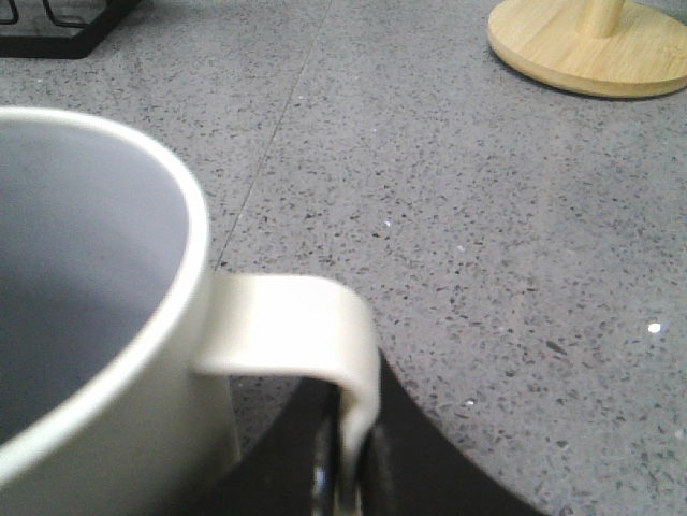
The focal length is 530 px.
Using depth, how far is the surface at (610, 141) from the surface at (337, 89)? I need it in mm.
145 mm

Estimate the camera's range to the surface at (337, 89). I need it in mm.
303 mm

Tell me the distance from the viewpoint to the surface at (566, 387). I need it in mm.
161 mm

